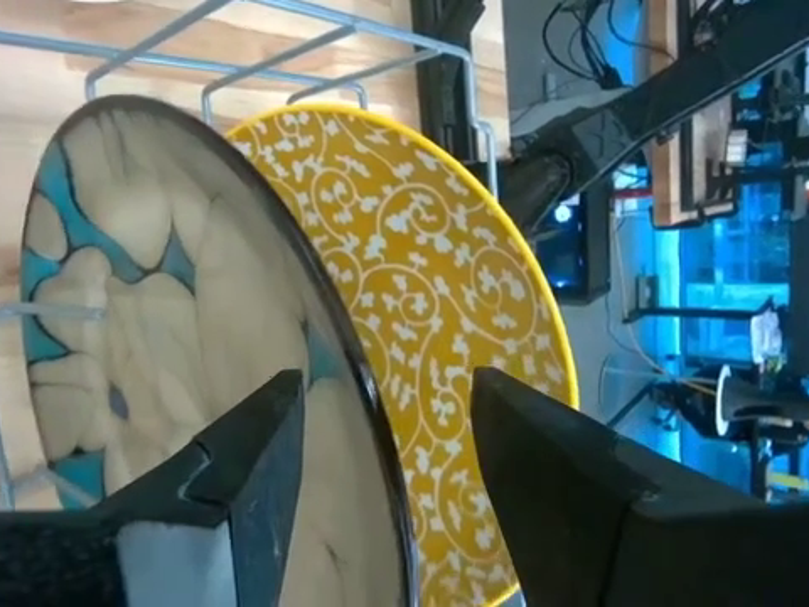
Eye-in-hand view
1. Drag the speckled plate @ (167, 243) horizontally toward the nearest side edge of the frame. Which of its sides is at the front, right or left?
left
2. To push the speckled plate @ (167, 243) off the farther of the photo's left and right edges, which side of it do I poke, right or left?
left
